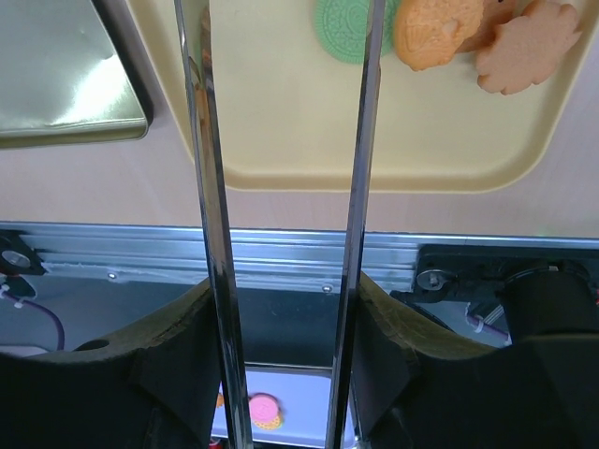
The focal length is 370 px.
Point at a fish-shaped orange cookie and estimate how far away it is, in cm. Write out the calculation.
Position in the image: (431, 28)
Opposite edges: (394, 35), (473, 35)
Size in the image = 473 - 394 = 79 px
Real size: about 3.5 cm
Distance = focal length * real size / size in the image = 370 * 3.5 / 79 = 16.4 cm
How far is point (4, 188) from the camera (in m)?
0.328
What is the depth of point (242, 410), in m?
0.117
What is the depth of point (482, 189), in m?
0.240
